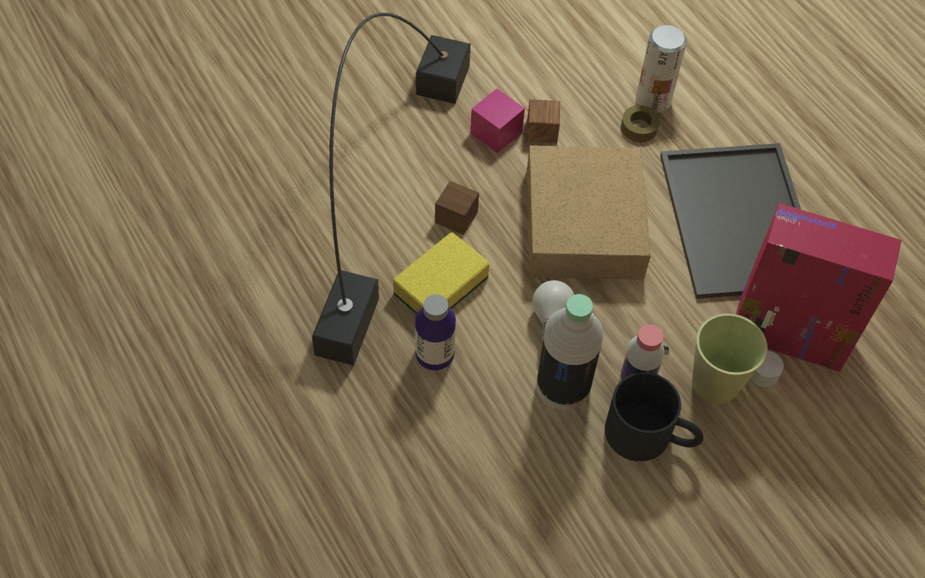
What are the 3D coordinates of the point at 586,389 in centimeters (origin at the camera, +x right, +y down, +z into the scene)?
(15.3, 12.4, 152.7)

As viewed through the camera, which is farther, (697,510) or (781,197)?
(781,197)

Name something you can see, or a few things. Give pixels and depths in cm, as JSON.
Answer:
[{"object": "bottle", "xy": [644, 352], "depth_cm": 148.7}]

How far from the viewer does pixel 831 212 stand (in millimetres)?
1735

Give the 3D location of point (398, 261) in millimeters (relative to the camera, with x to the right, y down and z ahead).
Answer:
(-86, -37, 1670)

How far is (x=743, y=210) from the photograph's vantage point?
172.9 centimetres

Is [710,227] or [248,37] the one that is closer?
[710,227]

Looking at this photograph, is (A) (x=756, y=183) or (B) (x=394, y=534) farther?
(A) (x=756, y=183)

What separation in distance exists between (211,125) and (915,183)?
1.017m

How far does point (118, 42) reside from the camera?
187.4 cm

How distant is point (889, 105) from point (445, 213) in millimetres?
704

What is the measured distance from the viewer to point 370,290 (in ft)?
5.195

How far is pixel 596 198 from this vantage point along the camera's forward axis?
5.465 ft

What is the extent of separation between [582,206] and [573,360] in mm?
287

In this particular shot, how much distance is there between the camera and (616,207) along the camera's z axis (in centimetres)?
165.8

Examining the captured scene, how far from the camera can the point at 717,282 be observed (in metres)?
1.663

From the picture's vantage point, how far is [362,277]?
1.594m

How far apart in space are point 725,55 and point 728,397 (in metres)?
0.606
